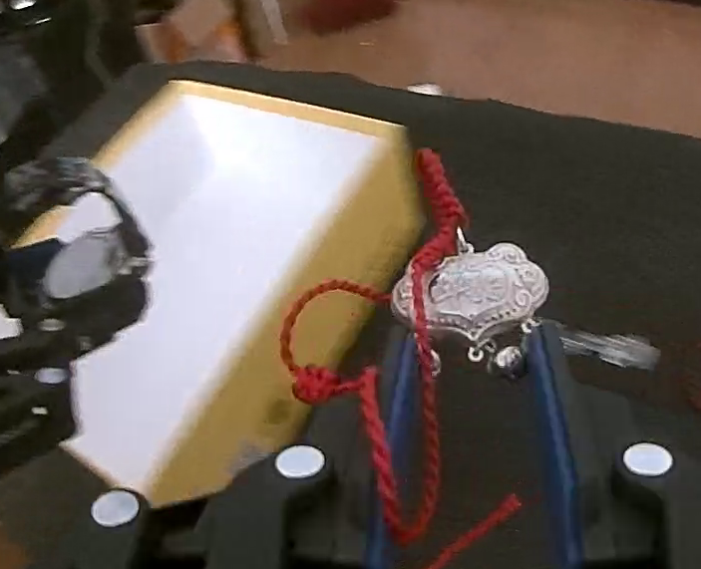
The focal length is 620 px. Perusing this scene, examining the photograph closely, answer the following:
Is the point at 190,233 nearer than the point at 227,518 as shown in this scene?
No

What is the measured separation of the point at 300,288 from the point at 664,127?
1.043 metres

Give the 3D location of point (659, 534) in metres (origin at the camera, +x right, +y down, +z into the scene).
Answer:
(0.036, 0.032, 0.064)

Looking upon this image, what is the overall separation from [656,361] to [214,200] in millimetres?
414

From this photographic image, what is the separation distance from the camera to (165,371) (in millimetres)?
477

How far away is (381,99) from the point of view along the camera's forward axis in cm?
62.4

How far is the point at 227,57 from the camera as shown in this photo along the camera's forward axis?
1.438 metres

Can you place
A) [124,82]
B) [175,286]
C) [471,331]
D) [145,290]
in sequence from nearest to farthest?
[471,331]
[145,290]
[175,286]
[124,82]

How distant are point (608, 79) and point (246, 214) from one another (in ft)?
3.352

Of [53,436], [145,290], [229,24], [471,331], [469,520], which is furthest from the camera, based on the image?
[229,24]

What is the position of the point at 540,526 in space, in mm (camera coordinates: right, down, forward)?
(110, 153, 344)

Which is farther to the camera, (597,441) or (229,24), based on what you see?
(229,24)

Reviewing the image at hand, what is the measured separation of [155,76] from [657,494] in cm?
81.6

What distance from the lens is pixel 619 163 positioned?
49.6 centimetres

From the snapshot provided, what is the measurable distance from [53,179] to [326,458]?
0.169 meters

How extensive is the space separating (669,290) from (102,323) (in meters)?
0.387

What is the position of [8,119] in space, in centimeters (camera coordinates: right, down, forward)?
(-87.1, -36.4, 131.1)

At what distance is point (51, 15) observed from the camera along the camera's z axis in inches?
42.59

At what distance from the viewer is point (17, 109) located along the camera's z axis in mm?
1248

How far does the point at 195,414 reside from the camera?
323 millimetres

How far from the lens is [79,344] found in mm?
179

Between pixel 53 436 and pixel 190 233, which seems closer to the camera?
pixel 53 436

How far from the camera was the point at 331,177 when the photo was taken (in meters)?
0.514
